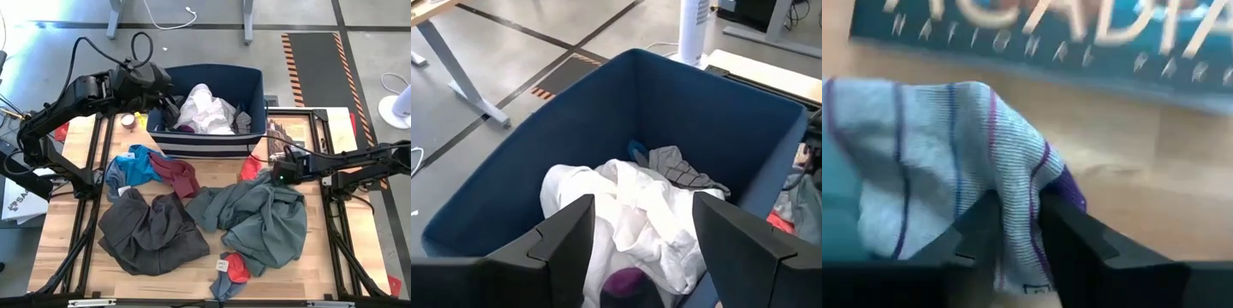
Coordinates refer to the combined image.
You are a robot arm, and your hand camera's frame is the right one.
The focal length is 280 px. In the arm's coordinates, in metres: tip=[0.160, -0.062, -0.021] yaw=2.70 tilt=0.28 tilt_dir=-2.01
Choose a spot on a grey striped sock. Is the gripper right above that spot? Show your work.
Grey striped sock: pixel (951, 162)
Spot straight below the gripper: (1021, 201)
Offset right in the image ~ -0.026 m
Offset up in the image ~ 0.016 m
Image right, in the arm's axes = (cos(yaw), sin(yaw)) = (cos(2.70), sin(2.70)) = (-0.904, 0.427)
Image up, in the arm's axes = (-sin(yaw), cos(yaw)) = (-0.427, -0.904)
Move = offset right * image right + offset up * image up = -0.026 * (-0.904, 0.427) + 0.016 * (-0.427, -0.904) = (0.017, -0.026) m
Target = tip + move = (0.160, -0.062) + (0.017, -0.026) = (0.177, -0.088) m
Length of the move = sqrt(0.017**2 + (-0.026)**2) = 0.031 m
Lined up (within 0.02 m)? 0.031 >= 0.02, so no
